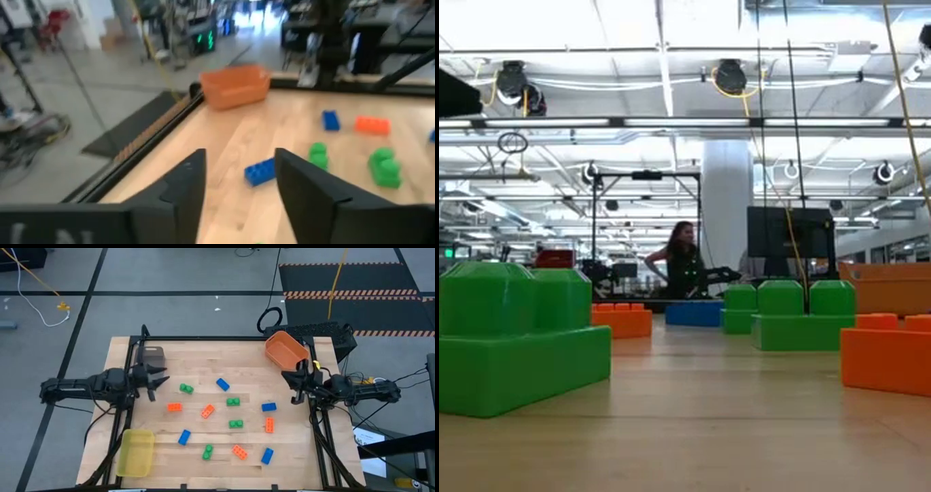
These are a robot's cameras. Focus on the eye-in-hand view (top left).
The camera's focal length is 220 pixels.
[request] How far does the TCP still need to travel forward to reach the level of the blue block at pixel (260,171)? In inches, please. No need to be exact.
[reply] About 9 inches.
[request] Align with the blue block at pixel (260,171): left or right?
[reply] Right.
